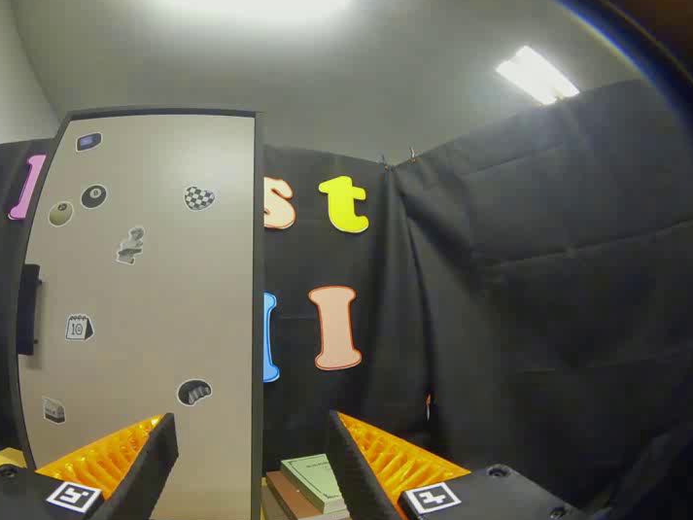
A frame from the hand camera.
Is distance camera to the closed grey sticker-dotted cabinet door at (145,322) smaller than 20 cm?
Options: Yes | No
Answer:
No
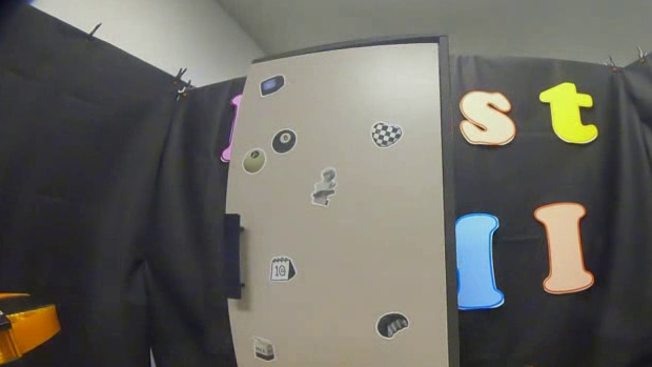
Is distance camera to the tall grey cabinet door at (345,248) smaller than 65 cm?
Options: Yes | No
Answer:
Yes
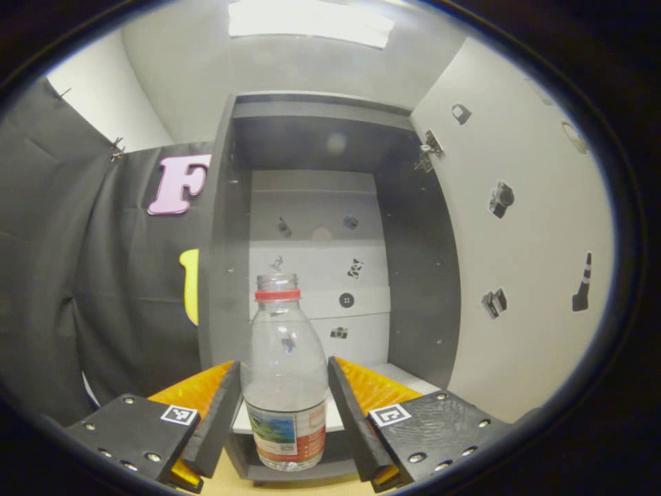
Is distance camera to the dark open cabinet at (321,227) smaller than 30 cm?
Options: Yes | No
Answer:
No
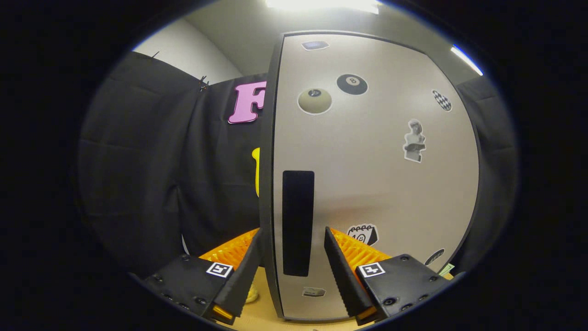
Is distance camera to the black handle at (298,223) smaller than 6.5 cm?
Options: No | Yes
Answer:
No
